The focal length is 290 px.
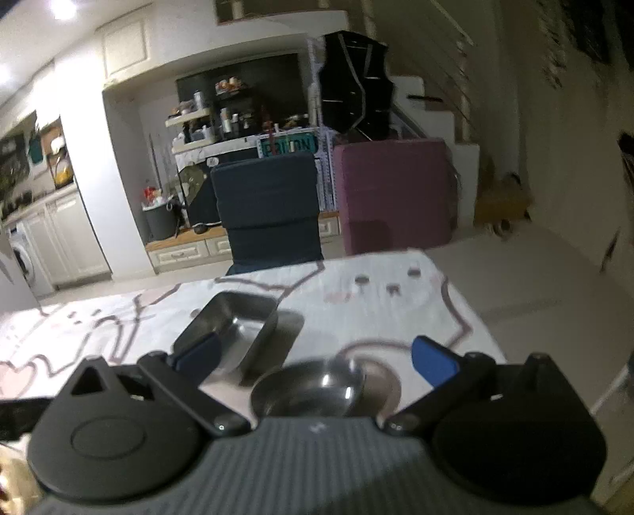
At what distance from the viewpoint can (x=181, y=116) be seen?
5.422 feet

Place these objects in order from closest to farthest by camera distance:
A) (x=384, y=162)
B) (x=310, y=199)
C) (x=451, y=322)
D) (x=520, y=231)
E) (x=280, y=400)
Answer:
(x=280, y=400), (x=451, y=322), (x=310, y=199), (x=384, y=162), (x=520, y=231)

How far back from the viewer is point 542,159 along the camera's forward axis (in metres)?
1.875

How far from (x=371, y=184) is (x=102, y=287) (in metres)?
2.324

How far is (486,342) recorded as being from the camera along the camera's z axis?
12.56 inches

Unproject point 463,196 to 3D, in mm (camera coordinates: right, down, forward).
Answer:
(1145, -565, 2061)

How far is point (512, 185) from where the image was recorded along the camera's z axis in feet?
7.602

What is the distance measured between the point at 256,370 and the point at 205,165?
185.3 centimetres

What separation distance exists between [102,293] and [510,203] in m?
3.566

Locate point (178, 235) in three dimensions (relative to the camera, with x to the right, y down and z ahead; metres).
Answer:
(-1.054, -0.247, 2.058)

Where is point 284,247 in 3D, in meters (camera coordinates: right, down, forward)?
(-0.130, -0.082, 1.170)

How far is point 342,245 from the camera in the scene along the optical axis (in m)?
2.089

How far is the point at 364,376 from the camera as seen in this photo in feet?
0.863

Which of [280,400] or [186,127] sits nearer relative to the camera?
[280,400]

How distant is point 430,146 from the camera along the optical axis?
166.2cm

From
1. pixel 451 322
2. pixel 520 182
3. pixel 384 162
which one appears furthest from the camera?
pixel 520 182

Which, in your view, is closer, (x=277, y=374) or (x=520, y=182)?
(x=277, y=374)

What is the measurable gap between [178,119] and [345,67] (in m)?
1.147

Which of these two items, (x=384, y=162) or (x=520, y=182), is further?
(x=520, y=182)

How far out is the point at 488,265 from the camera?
172.1 cm

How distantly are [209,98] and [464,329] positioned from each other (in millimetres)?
2046

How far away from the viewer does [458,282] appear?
1625mm

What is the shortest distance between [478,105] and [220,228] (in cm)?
229.9
